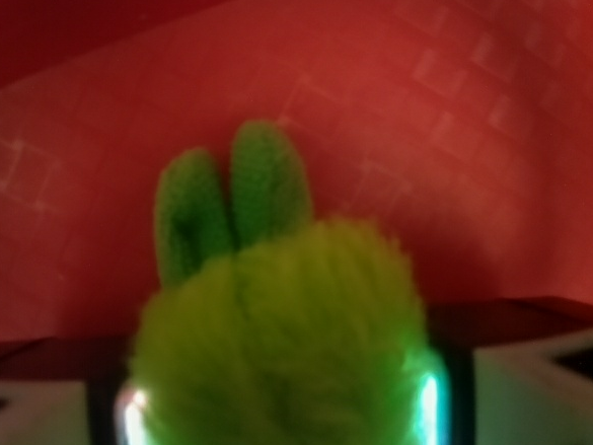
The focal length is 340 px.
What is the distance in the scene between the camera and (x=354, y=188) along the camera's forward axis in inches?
2.55

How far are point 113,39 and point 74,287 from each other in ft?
0.157

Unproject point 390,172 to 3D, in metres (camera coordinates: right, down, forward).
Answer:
(0.018, -0.010, 0.065)

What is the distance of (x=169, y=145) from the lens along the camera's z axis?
60 mm

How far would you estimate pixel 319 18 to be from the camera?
0.059 meters

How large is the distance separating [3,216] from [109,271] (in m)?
0.024

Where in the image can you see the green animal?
(285,348)

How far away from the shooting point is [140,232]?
0.062 metres

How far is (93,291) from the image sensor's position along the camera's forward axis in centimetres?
6.3

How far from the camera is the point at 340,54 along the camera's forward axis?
0.061m

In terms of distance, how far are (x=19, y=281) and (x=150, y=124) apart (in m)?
0.042

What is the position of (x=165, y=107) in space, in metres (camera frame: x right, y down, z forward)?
(-0.024, -0.021, 0.059)

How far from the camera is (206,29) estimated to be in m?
0.058

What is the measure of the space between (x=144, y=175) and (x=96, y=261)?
0.019 m

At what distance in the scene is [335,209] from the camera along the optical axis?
6.5 cm
